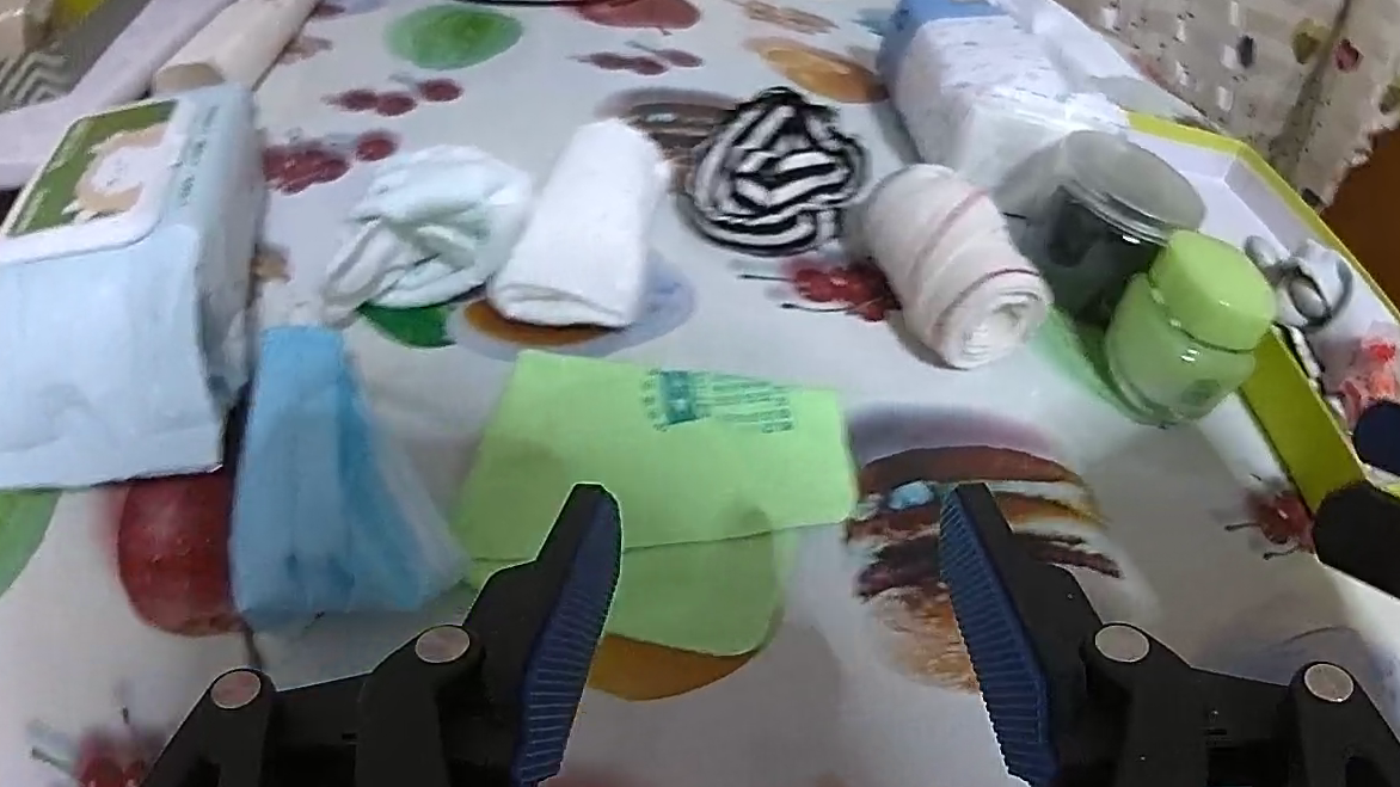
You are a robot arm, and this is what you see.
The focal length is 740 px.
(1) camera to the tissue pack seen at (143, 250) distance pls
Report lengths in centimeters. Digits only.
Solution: 13.9
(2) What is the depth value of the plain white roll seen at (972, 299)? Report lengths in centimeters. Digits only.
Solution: 23.2
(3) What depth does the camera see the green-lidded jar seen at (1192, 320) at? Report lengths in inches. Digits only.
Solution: 9.0
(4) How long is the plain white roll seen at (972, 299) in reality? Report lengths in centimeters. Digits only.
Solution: 7.7
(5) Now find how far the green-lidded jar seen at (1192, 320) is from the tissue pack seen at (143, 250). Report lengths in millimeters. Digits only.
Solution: 325
